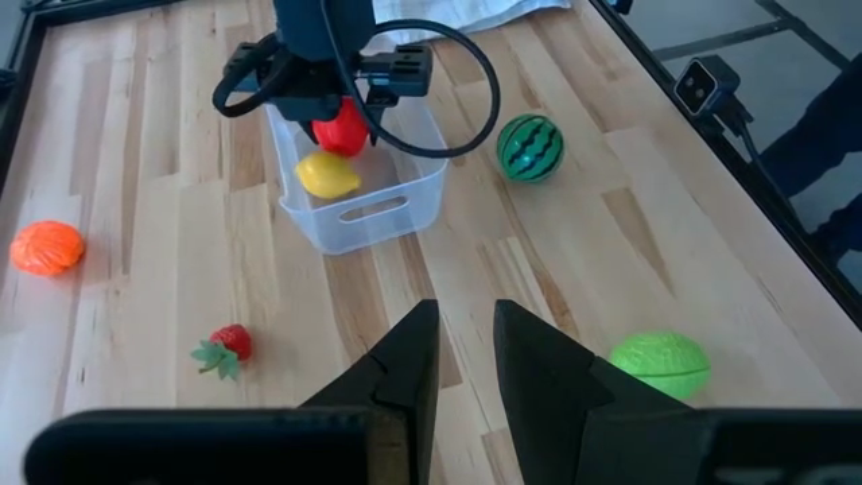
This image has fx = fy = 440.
Q1. is the striped green watermelon thinner than 1 in across
Answer yes or no.
A1. No.

Q2. i need the depth for the yellow lemon
A2. 15.1 in.

